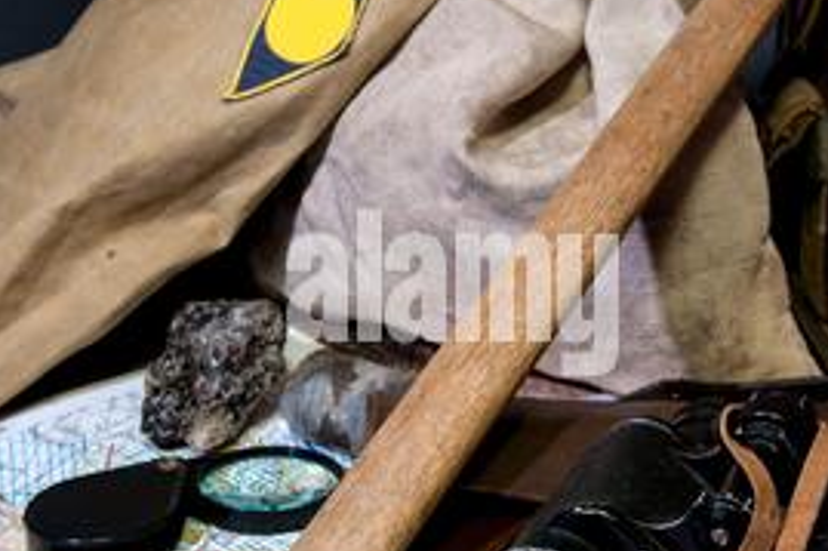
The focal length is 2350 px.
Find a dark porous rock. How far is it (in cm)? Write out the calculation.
Pixel: (213, 374)
Edges: (158, 444), (269, 303)
Size in pixels = √((269 - 158)² + (444 - 303)²) = 179 px
True size ≈ 7.0 cm
Depth = focal length · true size / size in pixels = 2350 · 7.0 / 179 = 91.9 cm
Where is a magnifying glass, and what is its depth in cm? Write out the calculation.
Pixel: (167, 500)
Edges: (29, 537), (343, 469)
Size in pixels = √((343 - 29)² + (537 - 469)²) = 321 px
True size ≈ 11.7 cm
Depth = focal length · true size / size in pixels = 2350 · 11.7 / 321 = 85.7 cm
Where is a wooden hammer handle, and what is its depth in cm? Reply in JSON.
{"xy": [441, 420], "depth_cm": 78.0}
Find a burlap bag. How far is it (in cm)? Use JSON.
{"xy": [592, 53], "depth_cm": 91.9}
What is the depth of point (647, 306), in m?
0.90
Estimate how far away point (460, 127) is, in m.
0.91
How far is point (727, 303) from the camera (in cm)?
90.2
